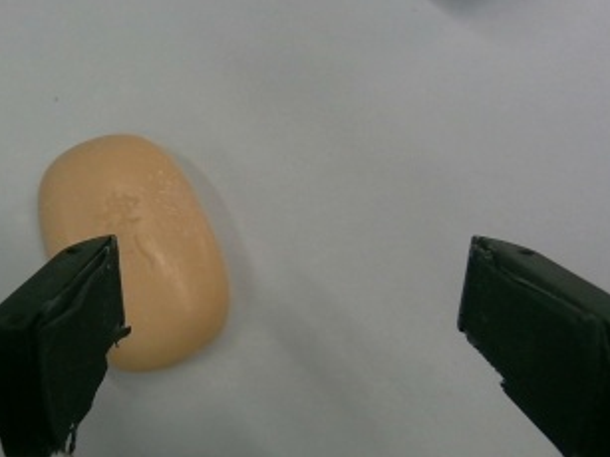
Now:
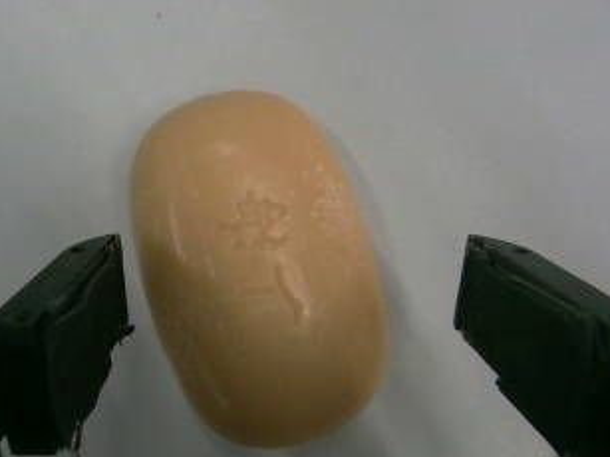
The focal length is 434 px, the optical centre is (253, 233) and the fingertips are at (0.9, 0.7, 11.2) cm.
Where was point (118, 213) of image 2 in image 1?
[33, 231]
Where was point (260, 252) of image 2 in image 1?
[123, 228]
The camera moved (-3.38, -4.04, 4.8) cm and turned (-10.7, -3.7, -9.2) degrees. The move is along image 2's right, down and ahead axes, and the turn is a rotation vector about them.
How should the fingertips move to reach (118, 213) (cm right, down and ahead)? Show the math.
Match in image 1: (33, 231)
Lens distortion: small
Without the rotation = (33, 231) rotated by (10.7, 3.7, 9.2) degrees = (72, 117)
Shift in y = 117 - 213 = -96 px
Pixels from centre = 117 - 233 = -116 px
Depth = (focal length · move down - pixels from centre · move ahead) / shift = (434 · (-4.04) - (-116) · 4.8) / (-96) = (-1753.36 - (-556.8)) / (-96) = -1196.56 / (-96) = 12.5 cm
Right of the camera = (x - centre x) · depth / focal length = (118 - 253) · 12.5 / 434 = -3.9 cm
Down from the camera = (y - centre y) · depth / focal length = (213 - 233) · 12.5 / 434 = -0.6 cm
From the fingertips = (right, down, depth) - fingertips = (-3.9, -0.6, 12.5) - (0.9, 0.7, 11.2) = (-4.8, -1.3, 1.3) cm
If I closed now, would that point be between the fingertips? no
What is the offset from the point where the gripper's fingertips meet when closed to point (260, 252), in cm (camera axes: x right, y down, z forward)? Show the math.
Match in image 1: (123, 228)
Lens distortion: small
Without the rotation = (123, 228) rotated by (10.7, 3.7, 9.2) degrees = (159, 128)
Shift in y = 128 - 252 = -124 px
Pixels from centre = 128 - 233 = -105 px
Depth = (focal length · move down - pixels from centre · move ahead) / shift = (434 · (-4.04) - (-105) · 4.8) / (-124) = (-1753.36 - (-504)) / (-124) = -1249.36 / (-124) = 10.1 cm
Right of the camera = (x - centre x) · depth / focal length = (260 - 253) · 10.1 / 434 = 0.2 cm
Down from the camera = (y - centre y) · depth / focal length = (252 - 233) · 10.1 / 434 = 0.4 cm
From the fingertips = (right, down, depth) - fingertips = (0.2, 0.4, 10.1) - (0.9, 0.7, 11.2) = (-0.7, -0.3, -1.1) cm
If I closed now, would that point be between the fingertips? yes
